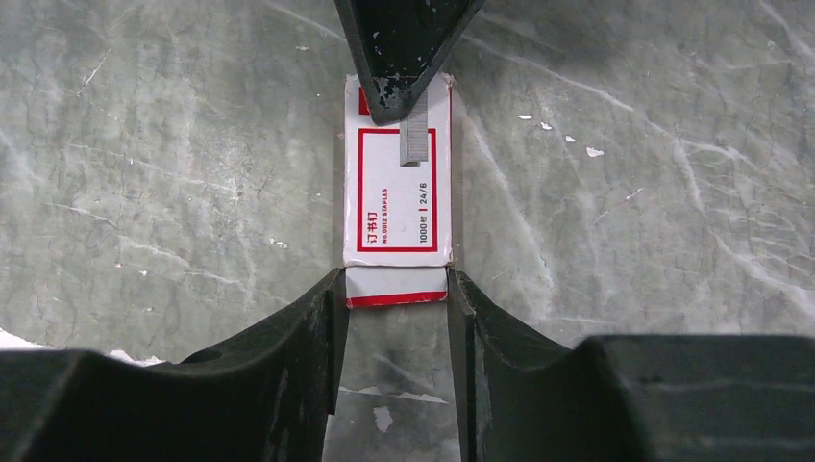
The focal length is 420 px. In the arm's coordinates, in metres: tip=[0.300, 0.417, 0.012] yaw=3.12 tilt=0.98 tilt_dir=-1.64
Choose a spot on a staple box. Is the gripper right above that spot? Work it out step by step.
Staple box: pixel (396, 206)
Spot straight below the gripper: (399, 281)
Gap right in the picture ≈ -0.002 m
Gap up in the picture ≈ 0.026 m
Picture right, in the arm's axes = (cos(yaw), sin(yaw)) = (cos(3.12), sin(3.12)) = (-1.000, 0.022)
Picture up, in the arm's axes = (-sin(yaw), cos(yaw)) = (-0.022, -1.000)
Move = gap right × picture right + gap up × picture up = -0.002 × (-1.000, 0.022) + 0.026 × (-0.022, -1.000) = (0.001, -0.026) m
New position = tip + move = (0.300, 0.417) + (0.001, -0.026) = (0.301, 0.391) m
Distance to move = √(0.001² + (-0.026)²) = 0.026 m
Lined up (within 0.02 m)? 0.026 ≥ 0.02, so no
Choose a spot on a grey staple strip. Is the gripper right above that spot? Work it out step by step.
Grey staple strip: pixel (413, 143)
Spot straight below the gripper: (399, 281)
Gap right in the picture ≈ 0.004 m
Gap up in the picture ≈ 0.047 m
Picture right, in the arm's axes = (cos(yaw), sin(yaw)) = (cos(3.12), sin(3.12)) = (-1.000, 0.022)
Picture up, in the arm's axes = (-sin(yaw), cos(yaw)) = (-0.022, -1.000)
Move = gap right × picture right + gap up × picture up = 0.004 × (-1.000, 0.022) + 0.047 × (-0.022, -1.000) = (-0.005, -0.047) m
New position = tip + move = (0.300, 0.417) + (-0.005, -0.047) = (0.295, 0.370) m
Distance to move = √((-0.005)² + (-0.047)²) = 0.047 m
Lined up (within 0.02 m)? 0.047 ≥ 0.02, so no
